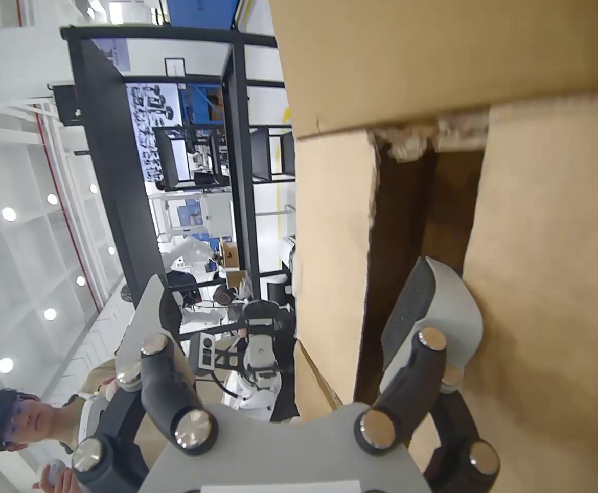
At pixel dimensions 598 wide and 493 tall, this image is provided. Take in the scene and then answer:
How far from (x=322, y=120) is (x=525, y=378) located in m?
0.159

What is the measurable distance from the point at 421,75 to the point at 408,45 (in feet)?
0.040

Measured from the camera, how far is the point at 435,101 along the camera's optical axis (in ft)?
0.262

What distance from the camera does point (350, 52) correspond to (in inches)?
4.35

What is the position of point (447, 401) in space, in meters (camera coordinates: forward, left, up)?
(0.076, -0.047, -0.050)

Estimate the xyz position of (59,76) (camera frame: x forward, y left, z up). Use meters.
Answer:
(2.414, 2.584, 1.825)

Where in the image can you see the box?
(550, 267)

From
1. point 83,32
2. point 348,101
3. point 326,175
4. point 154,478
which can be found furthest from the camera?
point 83,32

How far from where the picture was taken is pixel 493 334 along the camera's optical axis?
7.8cm

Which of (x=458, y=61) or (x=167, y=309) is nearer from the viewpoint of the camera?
(x=458, y=61)

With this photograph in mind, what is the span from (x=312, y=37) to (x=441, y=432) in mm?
193

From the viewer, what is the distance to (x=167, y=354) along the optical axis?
7.4 centimetres

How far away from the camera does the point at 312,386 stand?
10.48 inches

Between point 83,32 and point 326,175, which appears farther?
point 83,32

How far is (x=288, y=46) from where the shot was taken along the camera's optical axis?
170 mm

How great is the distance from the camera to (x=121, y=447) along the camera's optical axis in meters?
0.063

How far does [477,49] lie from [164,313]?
13.3 centimetres

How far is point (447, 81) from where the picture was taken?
0.243ft
